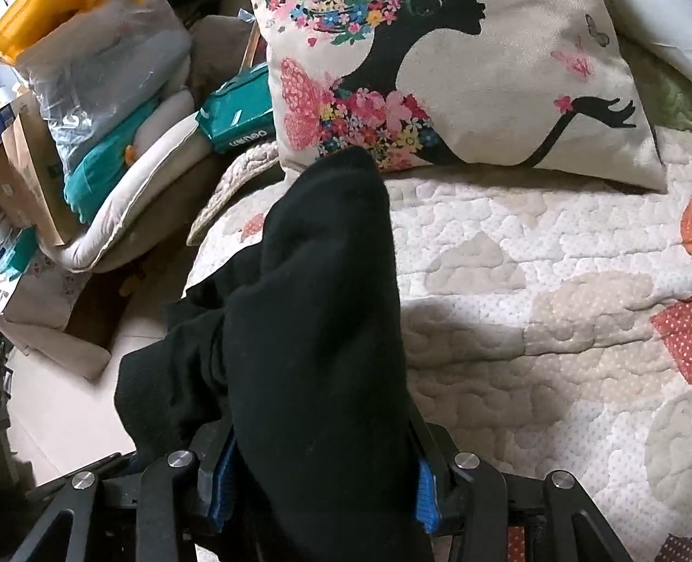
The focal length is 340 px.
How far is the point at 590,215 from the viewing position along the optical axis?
0.209m

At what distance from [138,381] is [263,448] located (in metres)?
0.085

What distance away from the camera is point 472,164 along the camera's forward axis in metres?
0.275

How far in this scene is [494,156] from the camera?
23.7cm

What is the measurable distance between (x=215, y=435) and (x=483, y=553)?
0.077 meters

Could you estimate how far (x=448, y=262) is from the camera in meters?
0.245

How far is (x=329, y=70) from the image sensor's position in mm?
245

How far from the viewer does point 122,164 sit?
1.598ft

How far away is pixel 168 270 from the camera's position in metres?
1.059

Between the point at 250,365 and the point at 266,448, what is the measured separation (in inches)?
0.94

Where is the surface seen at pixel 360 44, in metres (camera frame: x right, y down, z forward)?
(0.015, -0.189, 0.222)

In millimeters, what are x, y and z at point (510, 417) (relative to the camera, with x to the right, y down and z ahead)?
(100, 79, 173)

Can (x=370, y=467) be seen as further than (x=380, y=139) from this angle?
No

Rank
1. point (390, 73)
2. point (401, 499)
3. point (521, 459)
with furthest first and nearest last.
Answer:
point (390, 73) → point (521, 459) → point (401, 499)

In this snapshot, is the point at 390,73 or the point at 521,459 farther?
the point at 390,73

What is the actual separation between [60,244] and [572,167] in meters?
0.895

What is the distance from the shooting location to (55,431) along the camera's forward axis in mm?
876

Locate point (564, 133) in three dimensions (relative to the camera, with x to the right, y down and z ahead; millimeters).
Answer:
(162, -111, 193)

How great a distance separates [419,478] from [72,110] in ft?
2.436

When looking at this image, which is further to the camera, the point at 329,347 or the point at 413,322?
the point at 413,322

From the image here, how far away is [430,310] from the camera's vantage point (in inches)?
8.60

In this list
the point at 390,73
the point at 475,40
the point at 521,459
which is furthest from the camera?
the point at 390,73

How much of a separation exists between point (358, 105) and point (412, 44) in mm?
70
